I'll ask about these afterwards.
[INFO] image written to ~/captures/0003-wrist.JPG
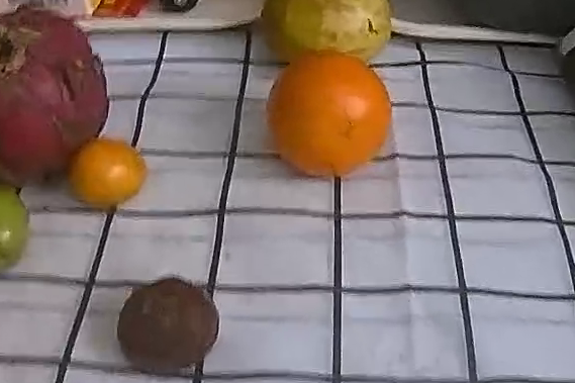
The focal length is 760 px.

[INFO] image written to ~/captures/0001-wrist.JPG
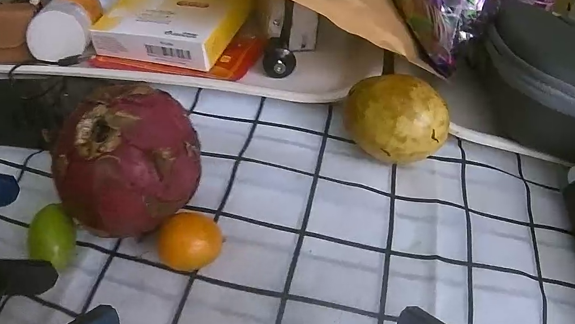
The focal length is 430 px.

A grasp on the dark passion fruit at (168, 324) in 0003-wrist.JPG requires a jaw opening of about 0.035 m.
